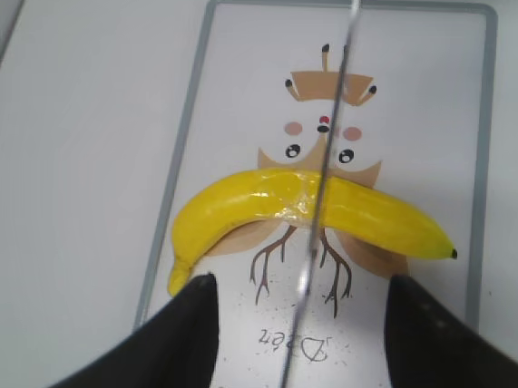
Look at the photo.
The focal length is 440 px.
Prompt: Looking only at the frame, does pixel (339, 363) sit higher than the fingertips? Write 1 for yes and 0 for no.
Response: 0.

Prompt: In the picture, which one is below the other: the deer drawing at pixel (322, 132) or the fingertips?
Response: The fingertips.

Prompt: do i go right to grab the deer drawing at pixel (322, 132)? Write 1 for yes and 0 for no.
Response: 1

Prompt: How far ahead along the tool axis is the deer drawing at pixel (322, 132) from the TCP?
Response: Around 0.226 metres.

